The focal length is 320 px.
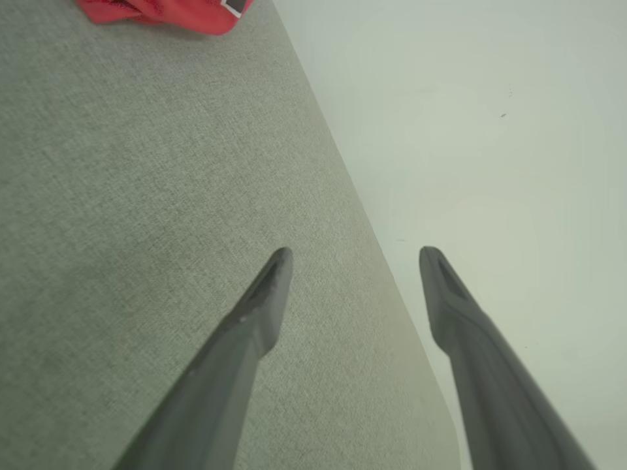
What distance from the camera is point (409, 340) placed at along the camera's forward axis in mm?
482

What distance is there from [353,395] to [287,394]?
0.090m

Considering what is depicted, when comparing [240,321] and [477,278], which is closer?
[240,321]

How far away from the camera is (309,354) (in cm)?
23.0

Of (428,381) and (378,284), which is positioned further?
(428,381)

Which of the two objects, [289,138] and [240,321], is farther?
[289,138]

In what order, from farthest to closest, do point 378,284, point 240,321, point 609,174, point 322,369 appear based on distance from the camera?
point 609,174 → point 378,284 → point 322,369 → point 240,321

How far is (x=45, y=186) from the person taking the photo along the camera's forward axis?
0.128 m

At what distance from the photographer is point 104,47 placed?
162 millimetres

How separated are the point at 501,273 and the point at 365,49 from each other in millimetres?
490

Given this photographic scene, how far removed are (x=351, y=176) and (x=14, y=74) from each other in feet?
1.716

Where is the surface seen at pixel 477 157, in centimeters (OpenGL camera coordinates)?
(29.0, 13.9, -53.2)

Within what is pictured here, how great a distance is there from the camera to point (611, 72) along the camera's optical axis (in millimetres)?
409

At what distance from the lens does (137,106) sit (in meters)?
0.168

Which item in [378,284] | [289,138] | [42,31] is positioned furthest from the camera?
[378,284]

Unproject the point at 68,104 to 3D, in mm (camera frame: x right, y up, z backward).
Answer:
(-102, 54, -141)

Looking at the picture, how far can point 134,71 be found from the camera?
17.3 centimetres

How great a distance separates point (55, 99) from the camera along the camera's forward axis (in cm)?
13.7

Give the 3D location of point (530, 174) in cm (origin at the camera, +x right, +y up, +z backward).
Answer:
(37.6, 10.7, -50.7)

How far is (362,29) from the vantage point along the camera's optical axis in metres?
0.507

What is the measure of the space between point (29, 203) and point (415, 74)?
0.540m

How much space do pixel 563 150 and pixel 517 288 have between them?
0.280 meters

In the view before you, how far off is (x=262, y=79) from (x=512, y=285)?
0.595 metres
